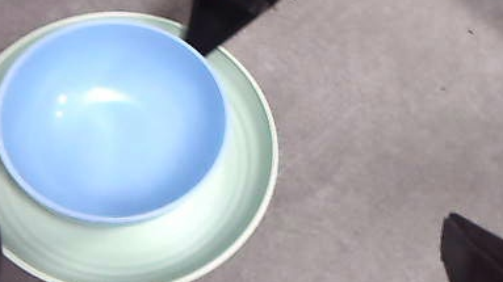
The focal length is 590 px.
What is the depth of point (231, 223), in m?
0.364
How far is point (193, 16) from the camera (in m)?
0.416
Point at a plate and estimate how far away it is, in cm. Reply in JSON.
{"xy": [247, 169], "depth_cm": 39.2}
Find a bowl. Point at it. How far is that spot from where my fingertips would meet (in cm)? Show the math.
Where the fingertips would meet: at (228, 234), depth ≈ 12.3 cm
Bowl: at (109, 120), depth ≈ 41.8 cm
Ahead = object depth − fingertip depth = 41.8 − 12.3 = 29.5 cm
Right of the fingertips ≈ -8.1 cm
Down from the fingertips ≈ -1.0 cm
Straight-line distance = √(ahead² + right² + down²) = √(29.5² + (-8.1)² + (-1.0)²) = 30.6 cm
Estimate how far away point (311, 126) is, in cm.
44.6
